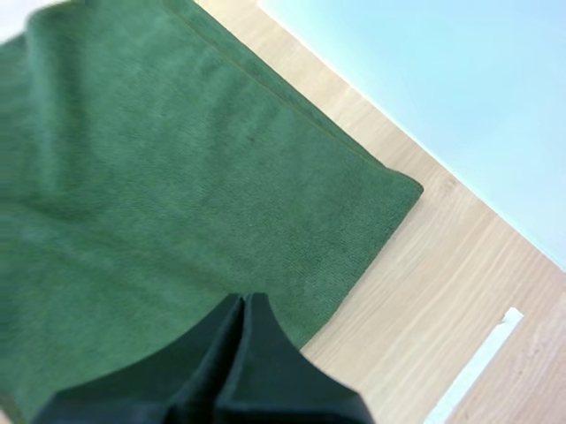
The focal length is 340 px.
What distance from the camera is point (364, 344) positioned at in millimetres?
271

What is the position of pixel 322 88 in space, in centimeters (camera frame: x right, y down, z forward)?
(3.4, -12.3, 33.2)

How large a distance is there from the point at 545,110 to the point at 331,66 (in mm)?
215

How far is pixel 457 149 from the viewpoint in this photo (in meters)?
0.32

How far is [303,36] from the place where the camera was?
345mm

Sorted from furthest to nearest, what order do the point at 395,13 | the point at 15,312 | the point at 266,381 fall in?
the point at 395,13 → the point at 15,312 → the point at 266,381

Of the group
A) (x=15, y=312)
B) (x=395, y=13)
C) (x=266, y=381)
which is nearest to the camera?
(x=266, y=381)

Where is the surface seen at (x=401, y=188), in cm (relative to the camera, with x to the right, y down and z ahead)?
(9.9, -2.3, 29.7)

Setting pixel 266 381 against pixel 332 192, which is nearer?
pixel 266 381

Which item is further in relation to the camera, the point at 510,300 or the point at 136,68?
the point at 136,68

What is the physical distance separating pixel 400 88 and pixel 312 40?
0.10m

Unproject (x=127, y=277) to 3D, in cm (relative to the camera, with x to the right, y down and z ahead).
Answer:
(-12.7, 5.0, 27.3)

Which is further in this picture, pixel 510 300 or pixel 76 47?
pixel 76 47

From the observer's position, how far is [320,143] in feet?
1.03

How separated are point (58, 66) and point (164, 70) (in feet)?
0.32

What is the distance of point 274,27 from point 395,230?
0.24 meters

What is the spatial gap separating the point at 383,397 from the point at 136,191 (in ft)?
0.85

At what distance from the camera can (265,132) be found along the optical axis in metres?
0.31

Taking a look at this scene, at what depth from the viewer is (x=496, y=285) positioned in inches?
11.35

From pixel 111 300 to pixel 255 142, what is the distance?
177 mm

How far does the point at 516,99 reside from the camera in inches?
13.26

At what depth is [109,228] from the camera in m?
0.28

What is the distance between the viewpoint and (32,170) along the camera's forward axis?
0.29 m
